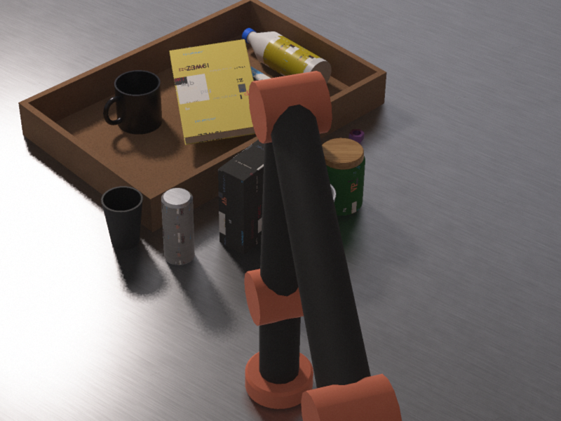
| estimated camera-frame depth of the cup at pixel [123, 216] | 228 centimeters |
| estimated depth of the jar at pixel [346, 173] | 235 centimeters |
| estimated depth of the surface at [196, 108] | 254 centimeters |
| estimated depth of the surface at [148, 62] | 273 centimeters |
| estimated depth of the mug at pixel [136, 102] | 255 centimeters |
